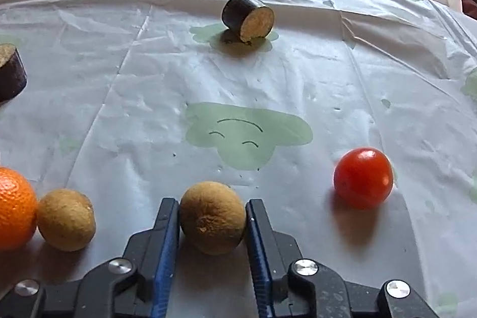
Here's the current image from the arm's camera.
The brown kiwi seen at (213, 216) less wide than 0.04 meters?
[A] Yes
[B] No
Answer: A
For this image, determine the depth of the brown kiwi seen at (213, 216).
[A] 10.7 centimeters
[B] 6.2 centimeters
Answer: A
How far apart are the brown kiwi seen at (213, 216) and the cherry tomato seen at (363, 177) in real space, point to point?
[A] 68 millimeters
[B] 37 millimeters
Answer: A
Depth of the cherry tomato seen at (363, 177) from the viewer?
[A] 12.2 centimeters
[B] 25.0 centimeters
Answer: A
